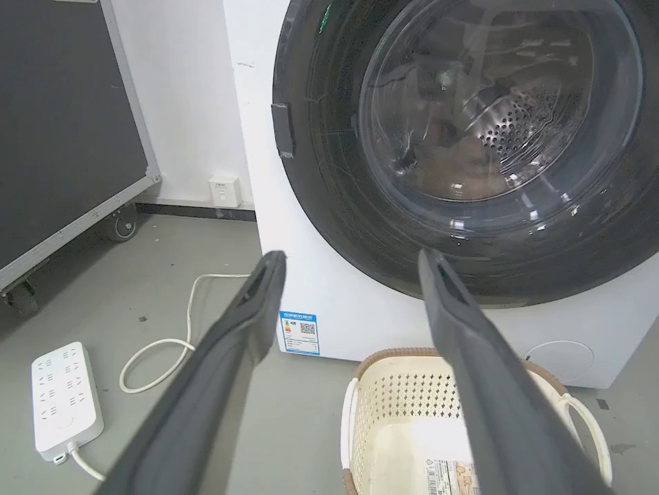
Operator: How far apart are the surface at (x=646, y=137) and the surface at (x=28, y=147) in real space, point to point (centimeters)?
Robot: 109.7 centimeters.
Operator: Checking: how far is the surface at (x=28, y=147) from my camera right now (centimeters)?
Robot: 75.7 centimeters.
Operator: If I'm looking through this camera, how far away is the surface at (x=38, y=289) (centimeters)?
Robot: 96.3 centimeters.
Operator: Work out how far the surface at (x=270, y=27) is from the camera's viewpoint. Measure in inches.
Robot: 14.5 inches.
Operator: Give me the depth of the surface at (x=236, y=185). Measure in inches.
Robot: 44.6 inches.
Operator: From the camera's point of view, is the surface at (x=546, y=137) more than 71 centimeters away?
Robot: No.
